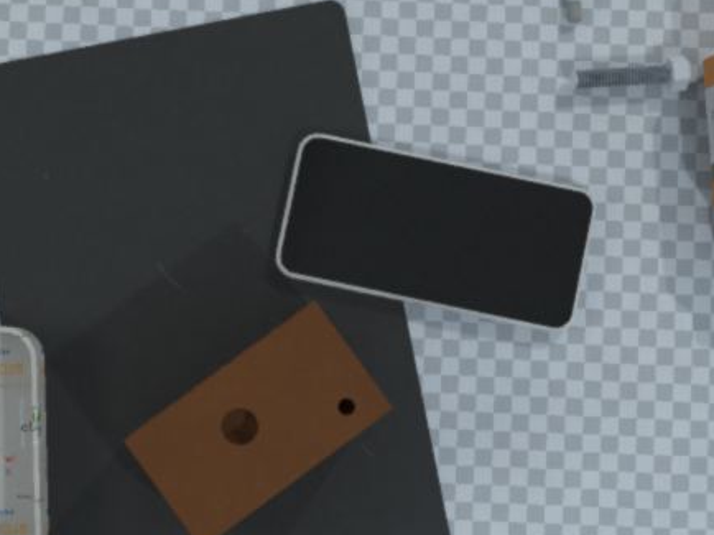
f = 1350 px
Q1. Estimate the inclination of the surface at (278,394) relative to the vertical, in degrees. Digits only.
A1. 90

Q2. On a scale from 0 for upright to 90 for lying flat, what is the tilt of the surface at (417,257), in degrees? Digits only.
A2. 90

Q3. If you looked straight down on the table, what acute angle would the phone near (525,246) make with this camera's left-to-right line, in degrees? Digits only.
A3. 12

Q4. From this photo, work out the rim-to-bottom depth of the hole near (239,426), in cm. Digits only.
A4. 1

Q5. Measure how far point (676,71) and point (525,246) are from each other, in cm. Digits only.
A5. 12

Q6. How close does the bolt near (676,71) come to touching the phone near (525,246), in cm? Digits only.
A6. 5

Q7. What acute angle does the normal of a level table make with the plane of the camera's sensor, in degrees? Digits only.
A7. 84

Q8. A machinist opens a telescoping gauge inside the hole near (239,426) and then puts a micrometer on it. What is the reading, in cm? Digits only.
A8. 2

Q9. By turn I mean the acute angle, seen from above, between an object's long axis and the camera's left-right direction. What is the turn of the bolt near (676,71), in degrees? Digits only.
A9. 4

